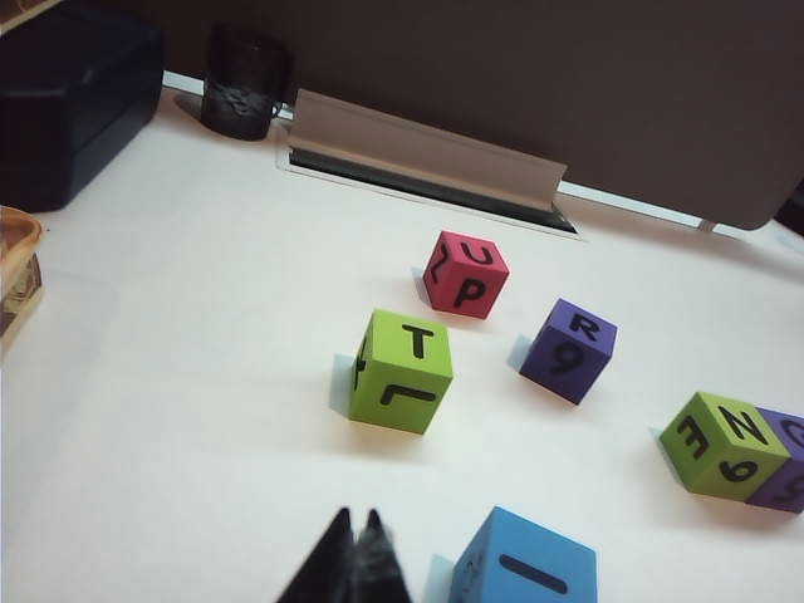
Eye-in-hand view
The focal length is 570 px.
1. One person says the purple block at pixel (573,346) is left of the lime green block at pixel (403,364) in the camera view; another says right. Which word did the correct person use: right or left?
Right.
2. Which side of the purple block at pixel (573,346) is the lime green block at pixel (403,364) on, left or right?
Left.
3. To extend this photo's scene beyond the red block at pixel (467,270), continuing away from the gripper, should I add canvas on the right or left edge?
Right.
